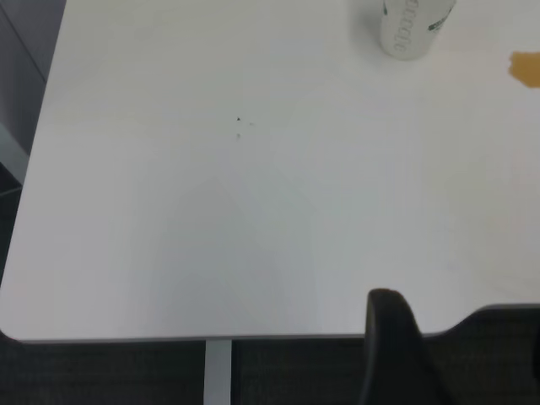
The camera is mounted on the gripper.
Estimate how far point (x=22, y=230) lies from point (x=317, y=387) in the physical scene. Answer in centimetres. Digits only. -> 89.2
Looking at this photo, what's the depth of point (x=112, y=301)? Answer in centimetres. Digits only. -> 47.7
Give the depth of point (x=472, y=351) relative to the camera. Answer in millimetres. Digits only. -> 1238
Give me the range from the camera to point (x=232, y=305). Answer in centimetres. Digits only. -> 47.4
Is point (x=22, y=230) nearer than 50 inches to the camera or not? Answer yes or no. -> Yes.
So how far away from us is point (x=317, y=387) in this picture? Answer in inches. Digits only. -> 48.3
